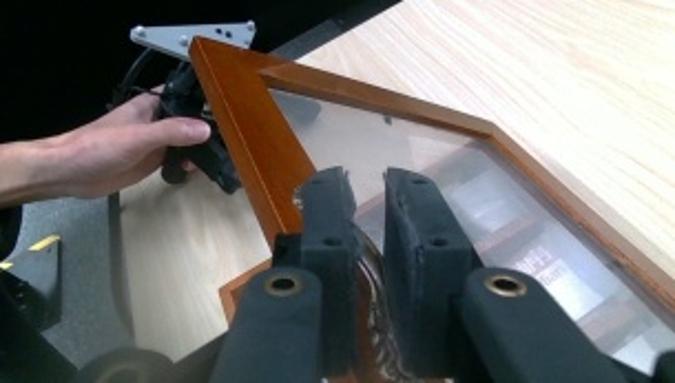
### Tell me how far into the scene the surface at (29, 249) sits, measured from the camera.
Approximately 162.8 cm

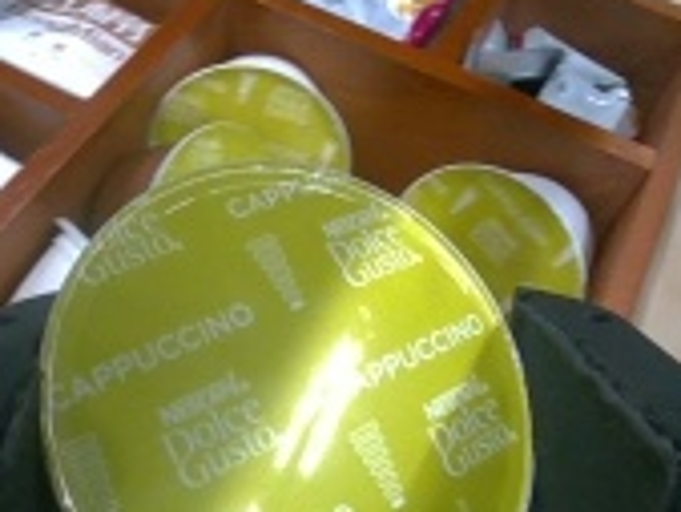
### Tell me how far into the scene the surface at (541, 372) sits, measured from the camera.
Approximately 8.8 cm

